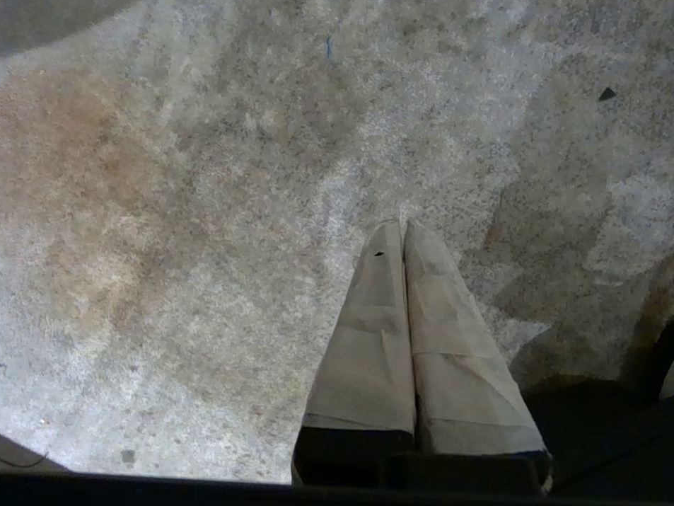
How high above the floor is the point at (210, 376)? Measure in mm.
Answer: 0 millimeters
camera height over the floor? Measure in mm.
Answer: 441 millimeters
